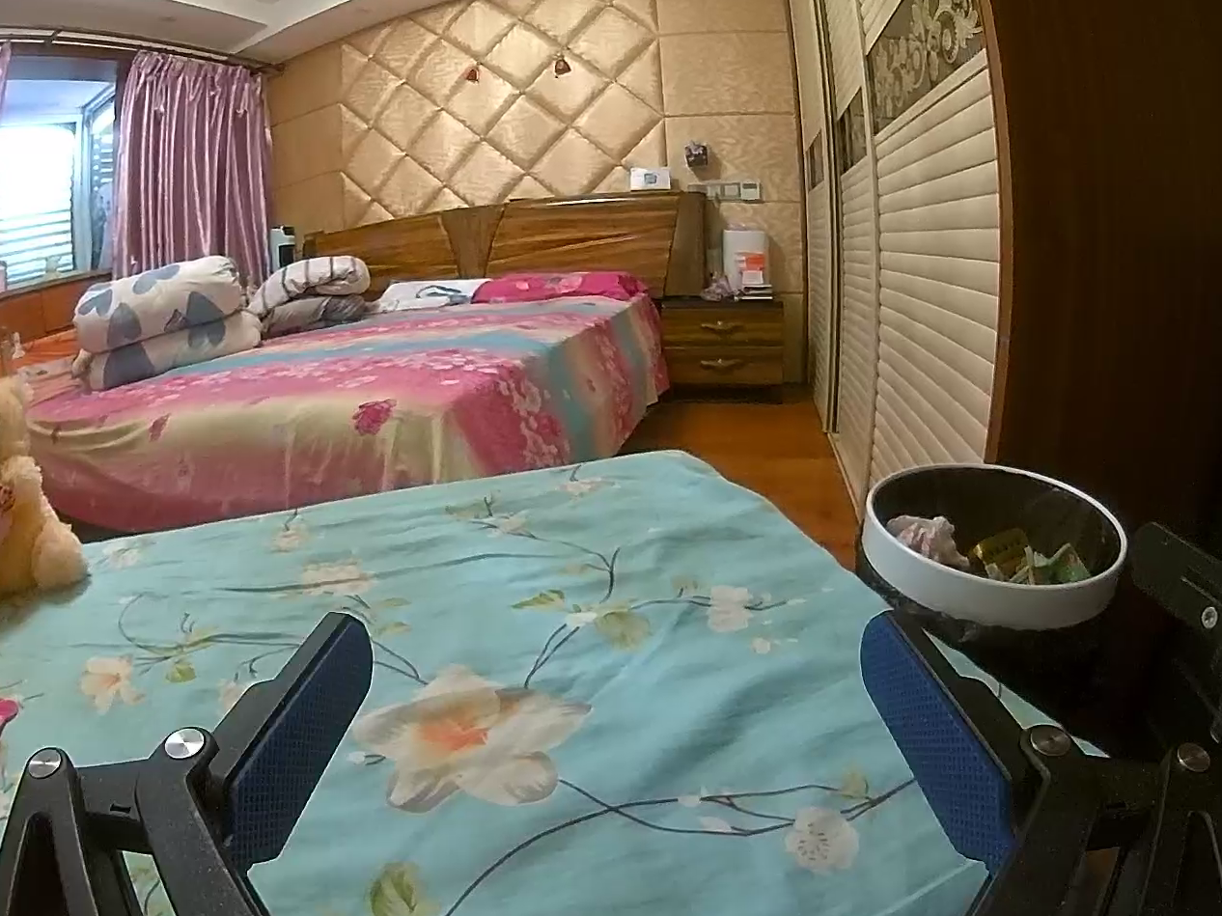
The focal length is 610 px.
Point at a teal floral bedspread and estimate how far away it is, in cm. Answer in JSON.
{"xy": [616, 796], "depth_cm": 21.3}
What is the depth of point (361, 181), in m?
2.740
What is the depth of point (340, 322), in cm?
205.2
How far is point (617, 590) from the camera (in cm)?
36.2
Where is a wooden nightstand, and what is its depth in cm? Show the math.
Pixel: (717, 344)
Edge pixels: (721, 387), (723, 302)
Span in pixels = √((723 − 721)² + (387 − 302)²) = 85 px
Physical span ≈ 33.9 cm
Depth = focal length × physical span ÷ span in pixels = 610 × 33.9 ÷ 85 = 243.3 cm
